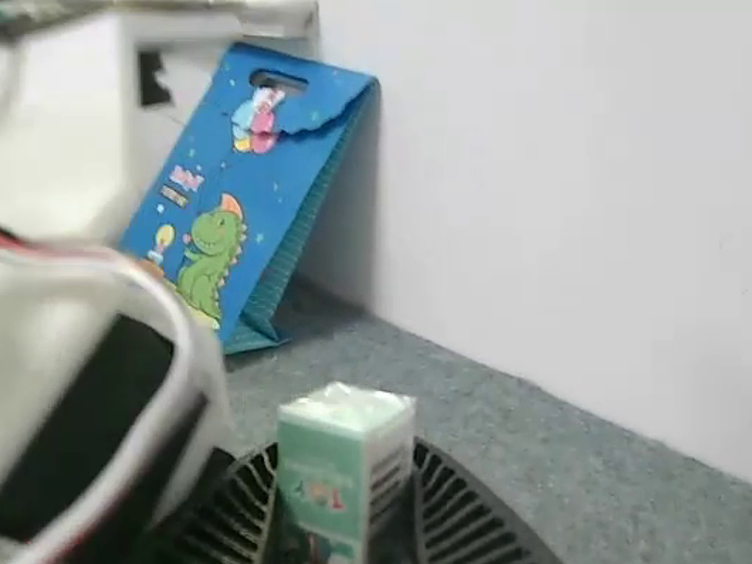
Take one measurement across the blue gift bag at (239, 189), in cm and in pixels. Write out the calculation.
Actual size: about 24.0 cm
Edges: (194, 305), (292, 57)
Apparent size = sqrt((292 - 194)^2 + (305 - 57)^2) = 267 px
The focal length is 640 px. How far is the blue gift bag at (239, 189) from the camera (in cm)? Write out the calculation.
Depth = focal length * actual size / apparent size = 640 * 24.0 / 267 = 57.5 cm
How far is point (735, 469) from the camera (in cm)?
43.2
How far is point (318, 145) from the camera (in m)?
0.543
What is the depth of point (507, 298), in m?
0.511
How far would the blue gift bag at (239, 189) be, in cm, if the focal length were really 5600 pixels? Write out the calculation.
Depth = focal length * actual size / apparent size = 5600 * 24.0 / 267 = 503.4 cm
